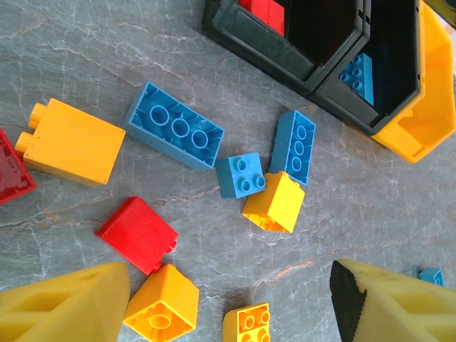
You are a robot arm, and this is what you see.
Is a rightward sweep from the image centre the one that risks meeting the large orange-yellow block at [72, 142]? no
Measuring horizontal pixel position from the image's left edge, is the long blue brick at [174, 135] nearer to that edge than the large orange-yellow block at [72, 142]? no
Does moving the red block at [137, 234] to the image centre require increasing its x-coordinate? yes
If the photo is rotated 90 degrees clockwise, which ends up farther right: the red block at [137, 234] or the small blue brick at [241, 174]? the small blue brick
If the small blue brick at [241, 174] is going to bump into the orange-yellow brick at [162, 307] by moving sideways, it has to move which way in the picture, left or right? left
